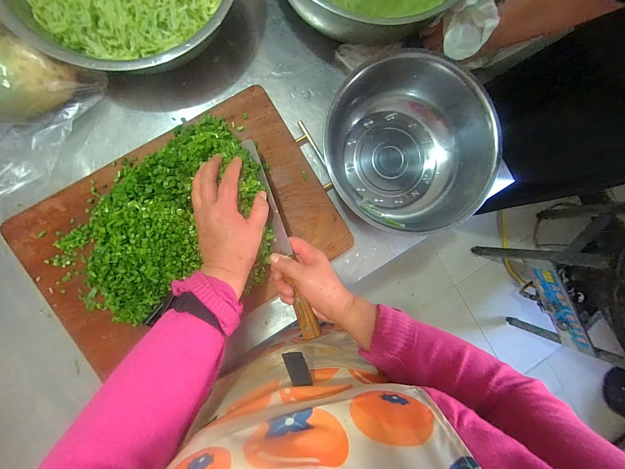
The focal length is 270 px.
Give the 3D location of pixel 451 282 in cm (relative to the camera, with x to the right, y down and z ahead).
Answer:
(70.6, 24.3, 139.2)

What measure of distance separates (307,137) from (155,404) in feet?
1.405

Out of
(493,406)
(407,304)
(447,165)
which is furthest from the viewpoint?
(407,304)

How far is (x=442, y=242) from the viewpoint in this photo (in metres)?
1.373

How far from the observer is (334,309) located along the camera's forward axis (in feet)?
1.189

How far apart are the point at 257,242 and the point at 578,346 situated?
139.0 centimetres

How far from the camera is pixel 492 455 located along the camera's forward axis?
195 mm

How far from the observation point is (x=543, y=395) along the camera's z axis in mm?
285

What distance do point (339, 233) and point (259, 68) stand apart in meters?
0.331

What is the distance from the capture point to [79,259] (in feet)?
1.440

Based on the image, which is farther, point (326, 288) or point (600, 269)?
point (600, 269)

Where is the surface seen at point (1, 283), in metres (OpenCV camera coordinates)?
(-0.510, 0.080, 0.450)

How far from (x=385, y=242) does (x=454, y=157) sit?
0.644 feet

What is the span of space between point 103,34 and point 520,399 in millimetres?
755

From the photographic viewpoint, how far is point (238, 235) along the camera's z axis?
358 mm

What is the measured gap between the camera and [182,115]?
48.3 cm

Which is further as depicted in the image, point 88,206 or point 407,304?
point 407,304

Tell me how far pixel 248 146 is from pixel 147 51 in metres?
0.236

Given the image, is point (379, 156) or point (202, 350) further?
point (379, 156)

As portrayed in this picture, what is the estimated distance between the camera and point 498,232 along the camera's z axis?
138.6 cm

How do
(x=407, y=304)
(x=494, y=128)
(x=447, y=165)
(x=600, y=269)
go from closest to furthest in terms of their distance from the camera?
1. (x=494, y=128)
2. (x=447, y=165)
3. (x=600, y=269)
4. (x=407, y=304)

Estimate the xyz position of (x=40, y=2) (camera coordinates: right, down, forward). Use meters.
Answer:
(-0.405, -0.346, 0.409)

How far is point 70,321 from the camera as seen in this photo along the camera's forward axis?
43.8 cm
